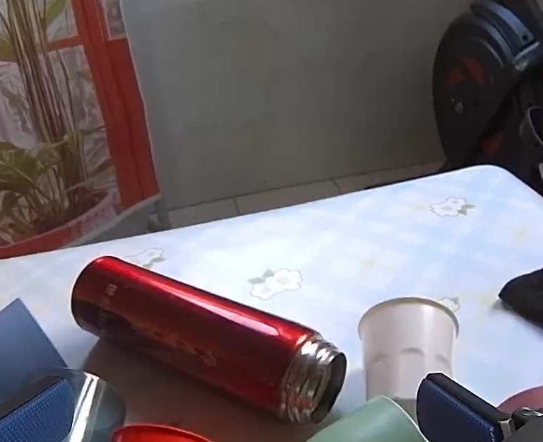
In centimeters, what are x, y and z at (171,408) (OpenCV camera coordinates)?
(-6.7, 12.5, 33.4)

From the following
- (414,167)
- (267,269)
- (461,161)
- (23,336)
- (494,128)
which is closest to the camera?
(23,336)

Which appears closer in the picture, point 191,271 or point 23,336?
point 23,336

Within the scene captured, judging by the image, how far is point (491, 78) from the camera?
3.583 feet

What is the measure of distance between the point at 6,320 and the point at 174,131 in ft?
3.759

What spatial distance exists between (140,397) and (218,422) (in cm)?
6.2

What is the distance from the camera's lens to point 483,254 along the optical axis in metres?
0.442

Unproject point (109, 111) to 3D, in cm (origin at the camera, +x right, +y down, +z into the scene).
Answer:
(-33.4, -23.0, 104.9)

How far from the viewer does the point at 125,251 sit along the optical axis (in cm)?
50.7

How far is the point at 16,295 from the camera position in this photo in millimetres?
460

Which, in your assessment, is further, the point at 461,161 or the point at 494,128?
the point at 461,161

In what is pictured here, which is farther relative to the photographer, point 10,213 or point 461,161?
point 461,161

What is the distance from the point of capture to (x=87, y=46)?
3.180 feet

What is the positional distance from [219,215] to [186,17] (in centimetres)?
54.7

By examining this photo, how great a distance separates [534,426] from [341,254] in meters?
0.386

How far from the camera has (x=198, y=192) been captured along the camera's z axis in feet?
4.996

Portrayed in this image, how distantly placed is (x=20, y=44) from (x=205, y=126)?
633mm

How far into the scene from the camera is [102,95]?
3.368 ft

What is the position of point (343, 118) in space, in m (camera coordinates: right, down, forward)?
(0.207, -0.294, 1.495)

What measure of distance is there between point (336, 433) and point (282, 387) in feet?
0.195

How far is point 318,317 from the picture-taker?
40.1cm

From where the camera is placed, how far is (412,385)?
26.9cm

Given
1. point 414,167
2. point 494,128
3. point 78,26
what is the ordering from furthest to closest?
point 414,167 → point 494,128 → point 78,26
